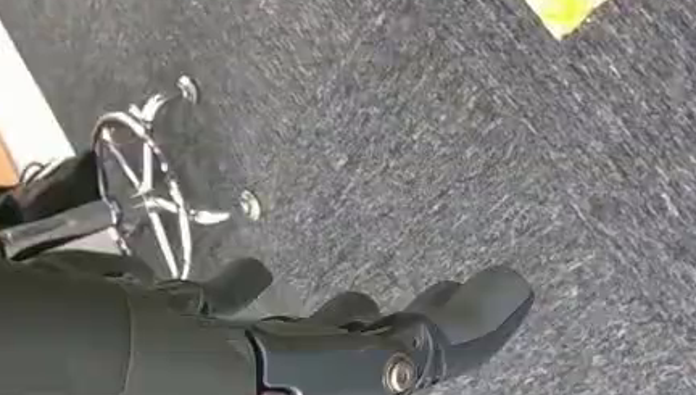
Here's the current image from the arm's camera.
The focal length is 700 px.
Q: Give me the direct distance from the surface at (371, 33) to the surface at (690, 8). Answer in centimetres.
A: 35.0
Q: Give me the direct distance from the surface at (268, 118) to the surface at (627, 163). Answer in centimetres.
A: 51.1
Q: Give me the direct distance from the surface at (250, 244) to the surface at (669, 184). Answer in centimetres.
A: 65.9
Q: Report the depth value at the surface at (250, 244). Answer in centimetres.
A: 109.9
